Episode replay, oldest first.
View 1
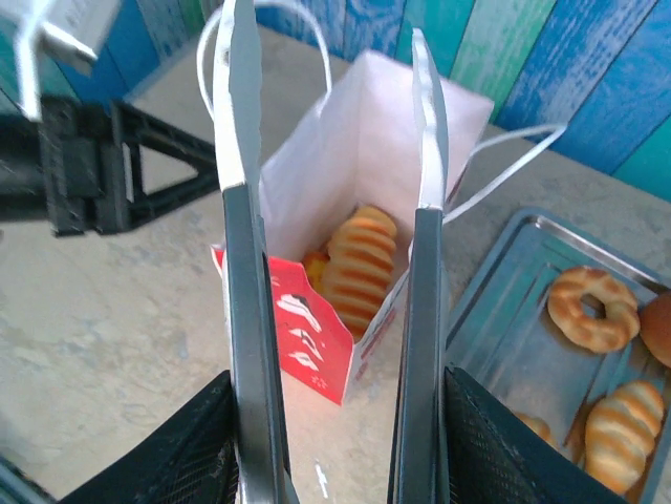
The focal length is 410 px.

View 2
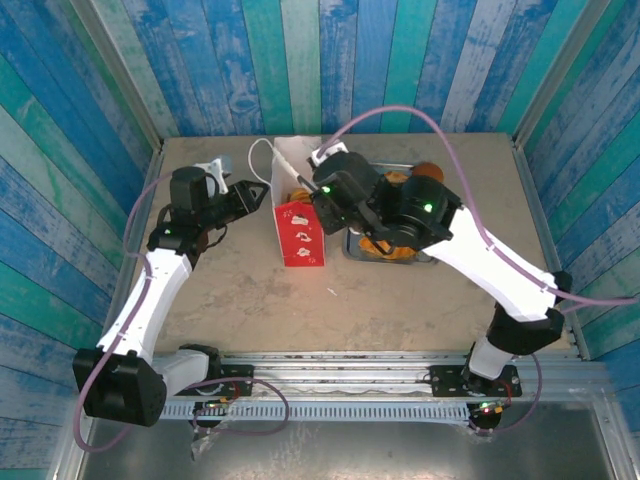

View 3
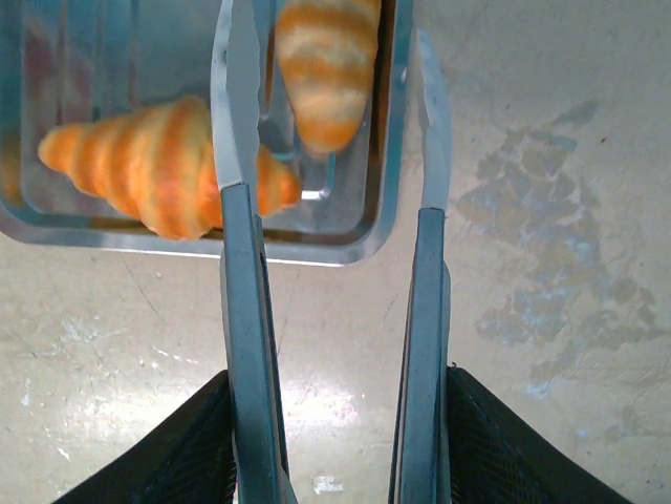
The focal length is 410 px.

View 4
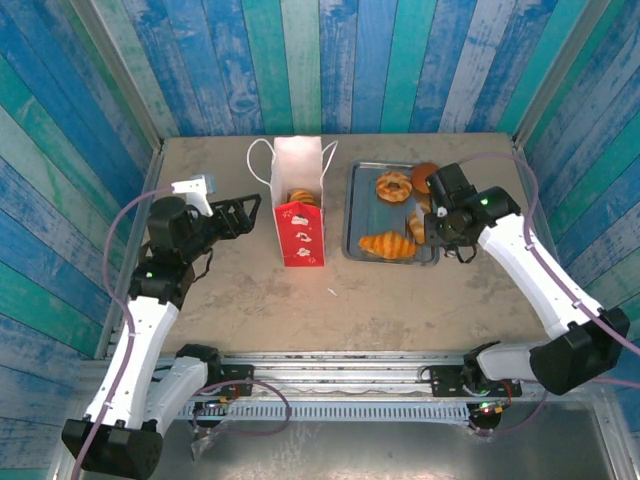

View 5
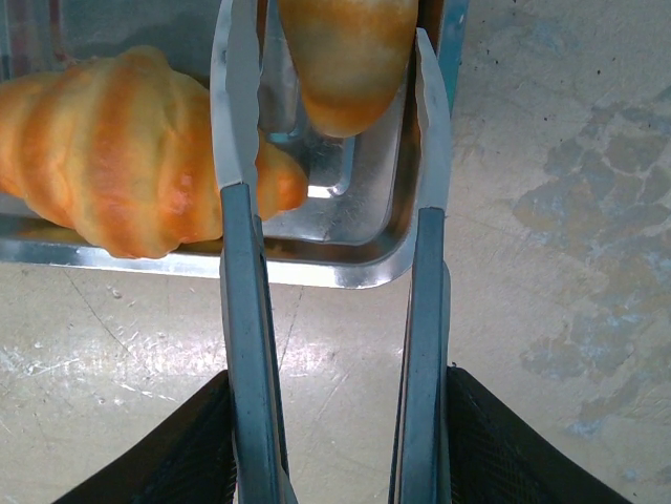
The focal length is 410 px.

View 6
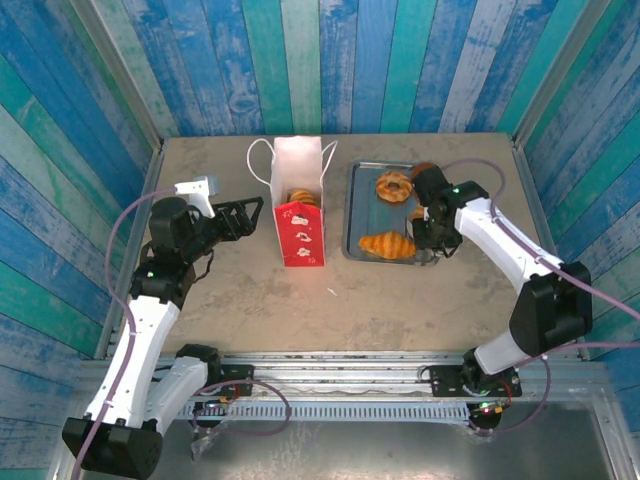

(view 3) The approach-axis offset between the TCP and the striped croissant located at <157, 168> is fourteen centimetres.
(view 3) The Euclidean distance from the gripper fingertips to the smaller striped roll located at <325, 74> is eighteen centimetres.
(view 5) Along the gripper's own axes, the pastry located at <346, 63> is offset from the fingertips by zero centimetres right, six centimetres up and ten centimetres forward.
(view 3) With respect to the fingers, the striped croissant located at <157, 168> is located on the left.
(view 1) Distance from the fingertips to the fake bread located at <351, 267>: thirty centimetres.
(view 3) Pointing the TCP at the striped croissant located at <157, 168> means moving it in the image up.
